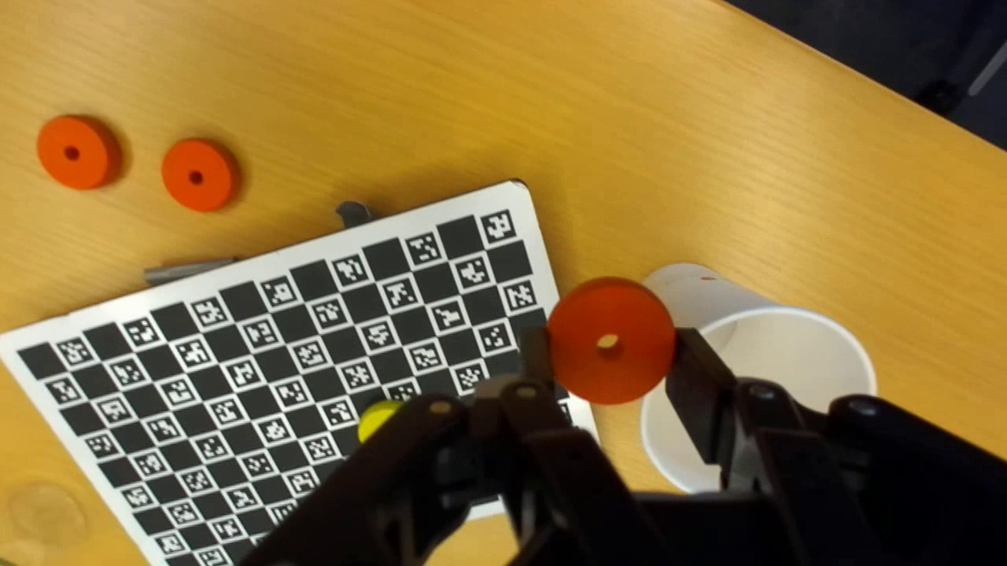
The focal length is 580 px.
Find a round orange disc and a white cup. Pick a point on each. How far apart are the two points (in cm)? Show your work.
Round orange disc: pixel (197, 166), depth ≈ 29.0 cm
White cup: pixel (781, 344), depth ≈ 28.2 cm
Offset across the image ≈ 30.3 cm
Depth offset = 29.0 - 28.2 = 0.8 cm
Total distance = √(offset across the image² + depth offset²) = √(30.3² + 0.8²) = 30.3 cm
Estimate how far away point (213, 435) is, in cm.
33.6
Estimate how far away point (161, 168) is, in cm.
29.0
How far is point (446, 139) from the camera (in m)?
0.296
